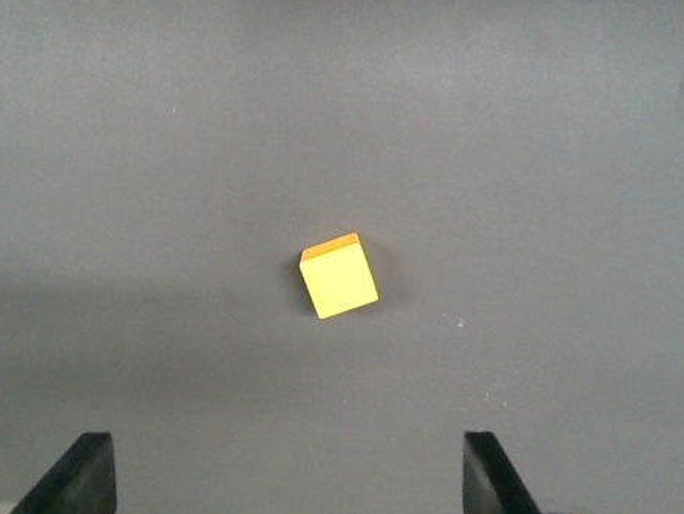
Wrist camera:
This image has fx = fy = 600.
Question: How far from the camera would you say point column 6, row 500 is? Give it in centimetres.
Answer: 56.4 centimeters from the camera.

Question: Tell me the distance from the viewpoint to point column 42, row 256. Give it in centimetres.
Answer: It's about 51.2 centimeters away.

Question: Along the viewing direction, how far away is point column 667, row 39? Give it in centimetres.
Answer: Around 48.7 centimeters.

Question: What distance separates point column 265, row 37 from the camera? Give it in centimetres.
Answer: It's about 47.7 centimeters away.

Question: What's the distance from my viewpoint to point column 538, row 333? Give it in centimetres.
Answer: About 53.9 centimeters.

